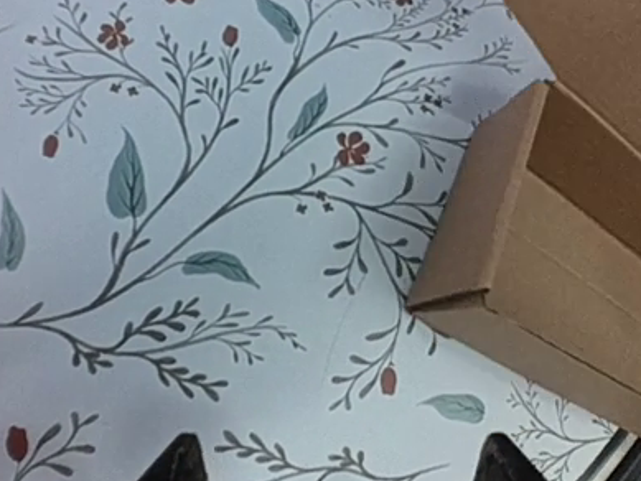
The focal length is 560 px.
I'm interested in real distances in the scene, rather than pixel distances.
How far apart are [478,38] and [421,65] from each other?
4.3 centimetres

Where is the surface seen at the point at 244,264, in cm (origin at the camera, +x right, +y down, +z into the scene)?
(-2.7, 0.9, 19.7)

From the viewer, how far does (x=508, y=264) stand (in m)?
0.237

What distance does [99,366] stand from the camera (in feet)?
0.565

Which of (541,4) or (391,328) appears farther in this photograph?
(391,328)

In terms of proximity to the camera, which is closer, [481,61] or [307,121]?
[307,121]

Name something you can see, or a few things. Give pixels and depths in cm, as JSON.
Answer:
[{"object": "box", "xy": [594, 284], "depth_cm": 25.5}]

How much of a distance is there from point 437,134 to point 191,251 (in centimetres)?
11.8

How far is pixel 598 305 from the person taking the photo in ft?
0.829

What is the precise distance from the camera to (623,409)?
0.218 meters

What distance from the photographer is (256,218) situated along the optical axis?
0.202 m

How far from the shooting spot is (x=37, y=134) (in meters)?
0.178

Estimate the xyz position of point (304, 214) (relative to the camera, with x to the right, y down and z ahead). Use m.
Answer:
(-0.006, -0.010, 0.209)

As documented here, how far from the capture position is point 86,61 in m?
0.189

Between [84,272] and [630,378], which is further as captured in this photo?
[630,378]

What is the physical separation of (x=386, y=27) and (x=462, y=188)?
0.083 metres

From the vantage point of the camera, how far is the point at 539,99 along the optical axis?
0.663 feet
